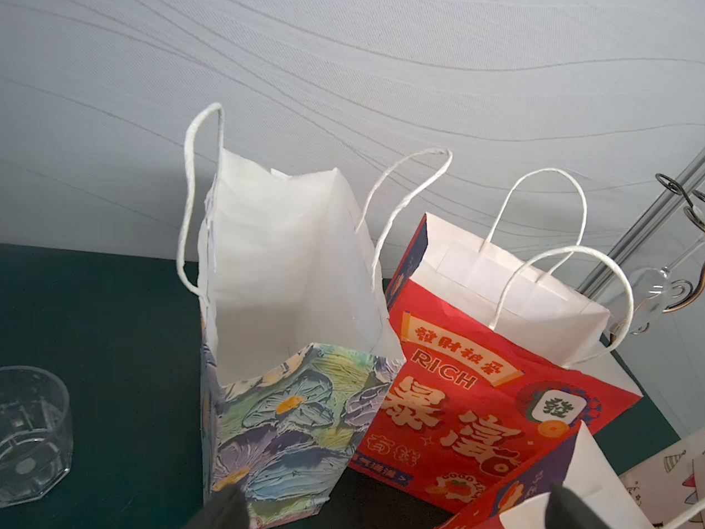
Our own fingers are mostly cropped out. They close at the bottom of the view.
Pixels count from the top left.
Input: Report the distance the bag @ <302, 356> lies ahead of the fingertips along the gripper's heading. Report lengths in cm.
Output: 11.2 centimeters ahead.
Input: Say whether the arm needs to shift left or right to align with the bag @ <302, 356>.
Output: Looks like left.
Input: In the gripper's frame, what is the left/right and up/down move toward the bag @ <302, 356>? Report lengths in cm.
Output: Go 5.2 centimeters to the left and 3.7 centimeters down.
